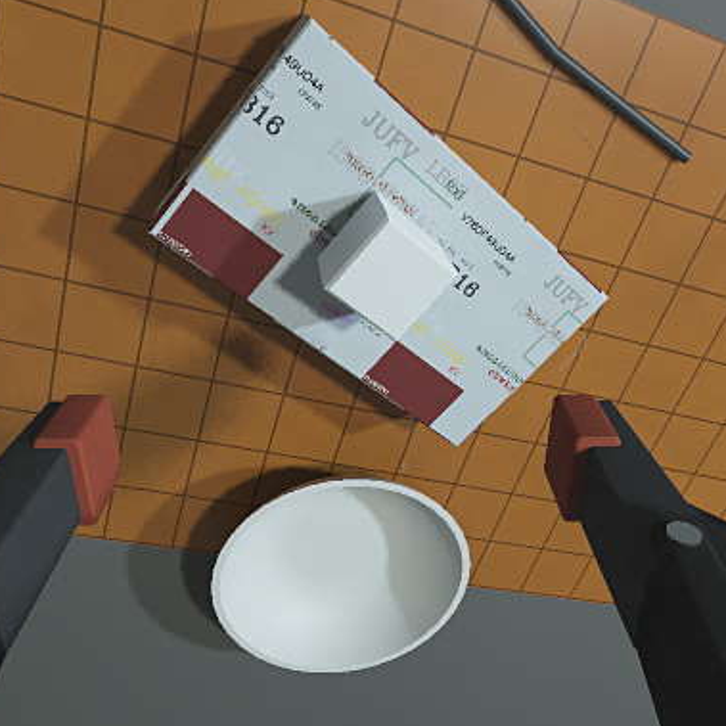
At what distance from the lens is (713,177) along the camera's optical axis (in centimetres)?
24.8

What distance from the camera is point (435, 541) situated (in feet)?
0.967

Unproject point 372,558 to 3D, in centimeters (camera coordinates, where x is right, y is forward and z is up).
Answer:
(0.4, 30.7, -8.3)

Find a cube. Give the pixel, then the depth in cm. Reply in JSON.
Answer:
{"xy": [385, 267], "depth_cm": 19.0}

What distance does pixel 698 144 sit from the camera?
242mm

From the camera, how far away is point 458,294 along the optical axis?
0.225m

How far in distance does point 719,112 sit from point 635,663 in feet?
0.914

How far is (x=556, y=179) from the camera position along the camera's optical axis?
0.241m

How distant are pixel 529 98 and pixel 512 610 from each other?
233mm

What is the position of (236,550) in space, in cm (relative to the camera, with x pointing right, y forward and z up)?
(-4.8, 27.8, -7.2)

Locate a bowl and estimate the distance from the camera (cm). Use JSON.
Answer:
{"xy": [340, 575], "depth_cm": 30.9}

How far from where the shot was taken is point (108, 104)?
0.214 m

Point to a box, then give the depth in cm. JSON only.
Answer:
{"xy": [318, 184], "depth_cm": 20.4}

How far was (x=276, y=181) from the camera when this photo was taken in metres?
0.202

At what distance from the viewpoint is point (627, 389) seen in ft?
0.941

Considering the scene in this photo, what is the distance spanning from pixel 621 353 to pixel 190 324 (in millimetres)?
164
